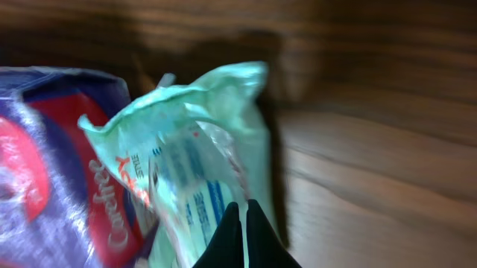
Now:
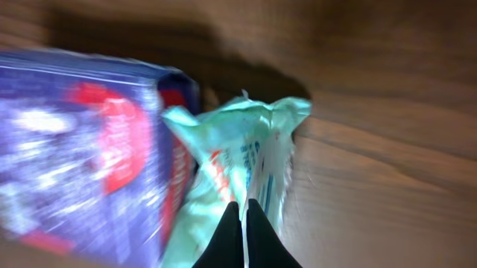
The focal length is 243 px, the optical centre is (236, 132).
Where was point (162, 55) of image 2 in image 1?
[62, 58]
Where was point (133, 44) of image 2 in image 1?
[31, 46]
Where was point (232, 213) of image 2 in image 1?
on the gripper
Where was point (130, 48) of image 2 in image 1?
[30, 50]
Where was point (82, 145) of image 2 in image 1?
out of view
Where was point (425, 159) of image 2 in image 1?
[382, 186]
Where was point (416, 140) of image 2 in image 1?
[368, 162]
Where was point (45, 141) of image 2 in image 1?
out of view
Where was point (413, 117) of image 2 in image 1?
[362, 134]
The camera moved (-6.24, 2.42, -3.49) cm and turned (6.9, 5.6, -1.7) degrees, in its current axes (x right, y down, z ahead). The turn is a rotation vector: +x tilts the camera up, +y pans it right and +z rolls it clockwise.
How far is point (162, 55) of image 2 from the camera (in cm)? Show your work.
In image 1: (62, 58)
Lens distortion: small
Corrected for the turn = (62, 58) rotated by (-6.9, -5.6, 1.7) degrees = (32, 79)
Shift in x = 32 - 162 = -130 px
Pixels from centre = 32 - 236 = -204 px
Depth = (focal length * move right - pixels from centre * move ahead) / shift = (243 * (-6.24) - (-204) * (-3.49)) / (-130) = (-1516.32 - 711.96) / (-130) = -2228.28 / (-130) = 17.1 cm
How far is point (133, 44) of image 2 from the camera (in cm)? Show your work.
In image 1: (31, 46)
Lens distortion: small
Corrected for the turn = (31, 46) rotated by (-6.9, -5.6, 1.7) degrees = (-2, 65)
Shift in x = -2 - 133 = -135 px
Pixels from centre = -2 - 236 = -238 px
Depth = (focal length * move right - pixels from centre * move ahead) / shift = (243 * (-6.24) - (-238) * (-3.49)) / (-135) = (-1516.32 - 830.62) / (-135) = -2346.94 / (-135) = 17.4 cm
